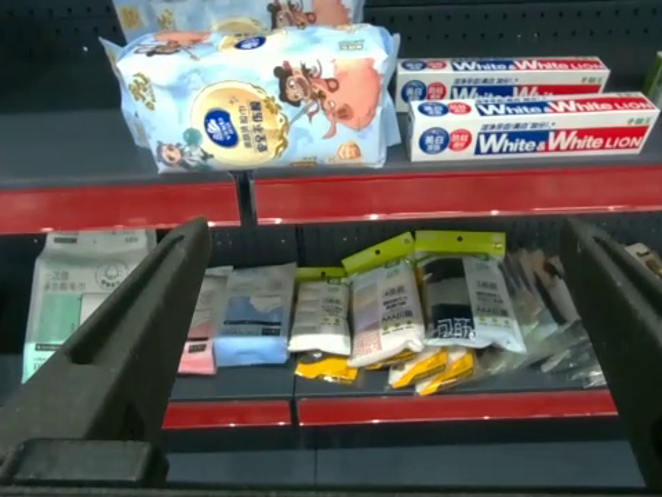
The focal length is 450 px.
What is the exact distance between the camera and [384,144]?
1.330 feet

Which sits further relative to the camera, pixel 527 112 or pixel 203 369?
pixel 203 369

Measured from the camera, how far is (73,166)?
1.434ft

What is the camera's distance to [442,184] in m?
0.405

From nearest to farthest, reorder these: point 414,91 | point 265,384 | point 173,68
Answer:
point 173,68 < point 414,91 < point 265,384

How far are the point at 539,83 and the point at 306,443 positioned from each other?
2.859 ft

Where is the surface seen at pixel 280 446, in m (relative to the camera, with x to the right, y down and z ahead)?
(-0.115, 0.445, 1.017)

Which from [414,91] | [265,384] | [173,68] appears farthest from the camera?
[265,384]

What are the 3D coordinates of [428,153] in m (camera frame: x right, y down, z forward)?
(0.085, -0.084, 0.404)

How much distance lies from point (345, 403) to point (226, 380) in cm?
19.5

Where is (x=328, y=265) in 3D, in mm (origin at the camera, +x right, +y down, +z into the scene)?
(-7, 35, 881)

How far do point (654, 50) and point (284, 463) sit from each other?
1008 millimetres

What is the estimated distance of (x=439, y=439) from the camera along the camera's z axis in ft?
3.225

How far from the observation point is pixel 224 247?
2.790 feet

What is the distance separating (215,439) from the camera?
101.5cm

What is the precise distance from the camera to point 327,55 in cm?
34.3

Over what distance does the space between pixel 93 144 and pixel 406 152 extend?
31.5 centimetres

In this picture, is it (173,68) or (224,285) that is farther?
(224,285)

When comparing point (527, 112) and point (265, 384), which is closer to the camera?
point (527, 112)

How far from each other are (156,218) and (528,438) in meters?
0.916

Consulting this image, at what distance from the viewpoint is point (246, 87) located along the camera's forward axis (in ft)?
1.170

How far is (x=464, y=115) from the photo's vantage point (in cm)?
38.6

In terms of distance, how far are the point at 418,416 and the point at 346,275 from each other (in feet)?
0.905
